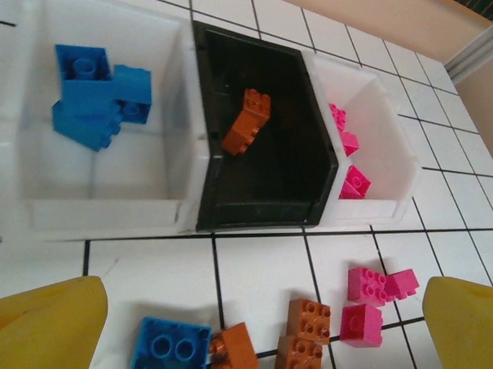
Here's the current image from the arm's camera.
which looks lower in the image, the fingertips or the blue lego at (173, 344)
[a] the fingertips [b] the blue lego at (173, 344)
[b] the blue lego at (173, 344)
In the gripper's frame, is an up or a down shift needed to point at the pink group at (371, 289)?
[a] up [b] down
[b] down
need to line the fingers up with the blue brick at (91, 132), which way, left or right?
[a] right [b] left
[b] left
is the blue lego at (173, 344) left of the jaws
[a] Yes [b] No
[a] Yes
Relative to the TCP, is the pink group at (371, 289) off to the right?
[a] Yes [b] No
[a] Yes
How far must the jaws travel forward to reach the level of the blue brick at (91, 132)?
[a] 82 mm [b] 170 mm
[b] 170 mm
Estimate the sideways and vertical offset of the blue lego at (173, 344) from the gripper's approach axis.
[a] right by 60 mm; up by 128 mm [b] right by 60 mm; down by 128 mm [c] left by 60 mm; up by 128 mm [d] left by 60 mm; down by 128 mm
[d] left by 60 mm; down by 128 mm
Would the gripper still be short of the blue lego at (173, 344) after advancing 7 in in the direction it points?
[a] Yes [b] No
[b] No
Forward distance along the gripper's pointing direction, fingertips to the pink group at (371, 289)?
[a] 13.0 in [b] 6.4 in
[b] 6.4 in
